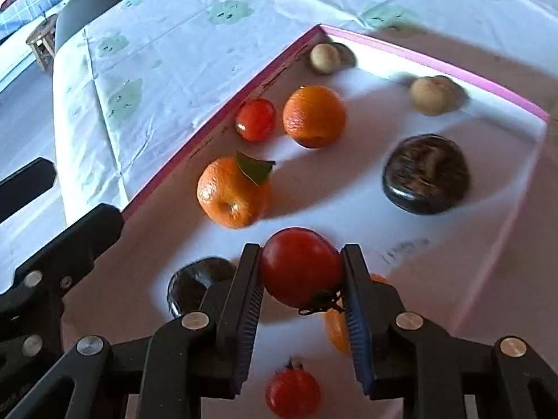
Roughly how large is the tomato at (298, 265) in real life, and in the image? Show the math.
Physical size ≈ 2.5 cm
Opposite edges: (265, 287), (332, 244)
Size in pixels = √((332 - 265)² + (287 - 244)²) = 80 px
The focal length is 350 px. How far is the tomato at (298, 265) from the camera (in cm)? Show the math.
Distance from the camera = focal length · physical size / size in pixels = 350 · 2.5 / 80 = 10.9 cm
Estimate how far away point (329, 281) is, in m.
0.104
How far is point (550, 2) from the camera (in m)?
0.271
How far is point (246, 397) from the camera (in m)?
0.152
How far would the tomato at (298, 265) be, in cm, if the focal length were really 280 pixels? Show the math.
Distance from the camera = focal length · physical size / size in pixels = 280 · 2.5 / 80 = 8.8 cm
